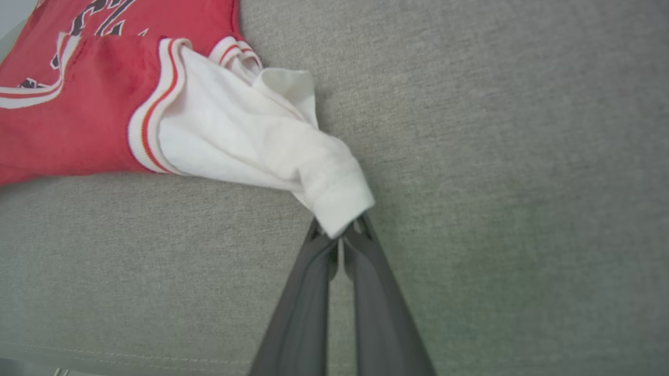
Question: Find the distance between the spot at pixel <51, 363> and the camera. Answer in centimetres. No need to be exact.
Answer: 16 cm

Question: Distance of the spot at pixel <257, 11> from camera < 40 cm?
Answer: yes

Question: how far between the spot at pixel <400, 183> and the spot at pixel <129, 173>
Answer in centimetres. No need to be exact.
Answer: 16 cm

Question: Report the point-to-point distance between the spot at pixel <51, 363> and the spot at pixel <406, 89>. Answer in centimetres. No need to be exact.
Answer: 28 cm

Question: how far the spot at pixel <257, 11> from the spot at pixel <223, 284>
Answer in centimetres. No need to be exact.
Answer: 15 cm

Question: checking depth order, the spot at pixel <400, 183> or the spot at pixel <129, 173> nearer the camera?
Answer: the spot at pixel <400, 183>

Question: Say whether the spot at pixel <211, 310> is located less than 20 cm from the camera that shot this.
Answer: yes

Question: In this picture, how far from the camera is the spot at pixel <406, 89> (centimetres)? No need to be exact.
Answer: 12 cm

